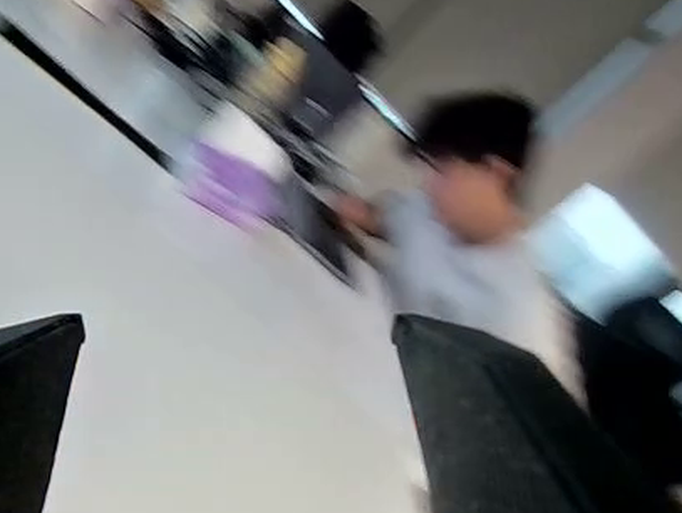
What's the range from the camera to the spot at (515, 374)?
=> Looks like 7.2 centimetres.
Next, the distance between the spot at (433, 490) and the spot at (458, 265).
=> I'd say 92.2 centimetres.
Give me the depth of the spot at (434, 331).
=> 9.0 centimetres from the camera.
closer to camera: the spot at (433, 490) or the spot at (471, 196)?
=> The closer one is the spot at (433, 490).
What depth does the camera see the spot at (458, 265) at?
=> 98.8 centimetres or so.
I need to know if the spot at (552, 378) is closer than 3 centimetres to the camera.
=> No.
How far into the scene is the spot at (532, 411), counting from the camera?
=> Estimated at 6.6 centimetres.
